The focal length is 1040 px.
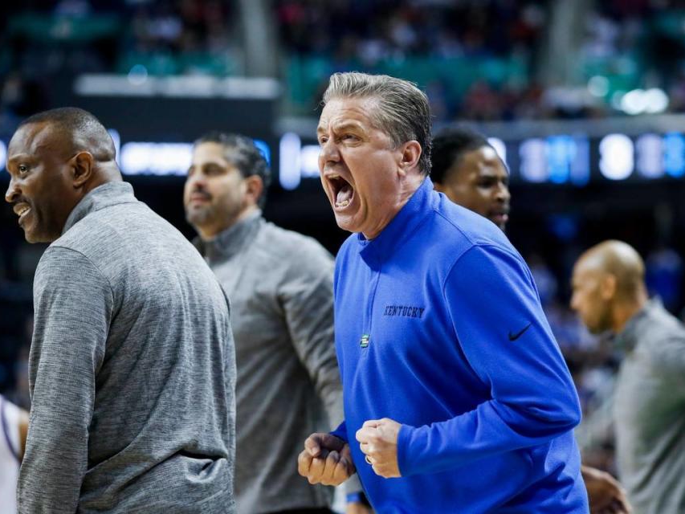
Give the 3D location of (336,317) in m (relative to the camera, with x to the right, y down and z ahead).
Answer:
(-0.01, 0.15, 2.57)

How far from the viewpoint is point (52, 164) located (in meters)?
2.49

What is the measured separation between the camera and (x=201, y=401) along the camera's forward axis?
7.90 feet

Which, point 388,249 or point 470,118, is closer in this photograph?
point 388,249

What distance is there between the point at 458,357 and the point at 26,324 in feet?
39.6

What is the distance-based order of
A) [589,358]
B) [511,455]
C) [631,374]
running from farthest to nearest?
[589,358] > [631,374] > [511,455]

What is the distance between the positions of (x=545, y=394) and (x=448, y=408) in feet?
0.77

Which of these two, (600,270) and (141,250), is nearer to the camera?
(141,250)

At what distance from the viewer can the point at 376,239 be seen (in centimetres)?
242

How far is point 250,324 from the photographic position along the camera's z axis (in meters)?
3.58

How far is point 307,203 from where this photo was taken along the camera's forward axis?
17415mm

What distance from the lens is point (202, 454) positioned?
241cm

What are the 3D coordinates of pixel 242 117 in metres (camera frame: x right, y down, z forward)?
(-1.32, -1.85, 13.79)

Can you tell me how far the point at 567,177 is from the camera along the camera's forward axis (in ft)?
47.9

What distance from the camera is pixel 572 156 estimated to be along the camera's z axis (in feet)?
48.0

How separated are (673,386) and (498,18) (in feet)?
46.3

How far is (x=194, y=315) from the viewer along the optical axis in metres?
2.42

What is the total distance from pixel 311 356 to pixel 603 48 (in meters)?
14.1

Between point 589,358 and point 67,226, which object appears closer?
point 67,226

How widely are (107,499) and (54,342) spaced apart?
36 cm

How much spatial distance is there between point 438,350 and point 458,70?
46.0 ft

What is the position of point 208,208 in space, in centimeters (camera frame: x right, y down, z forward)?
(-50, -18, 387)

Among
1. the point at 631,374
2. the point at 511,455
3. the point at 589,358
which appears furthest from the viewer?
the point at 589,358
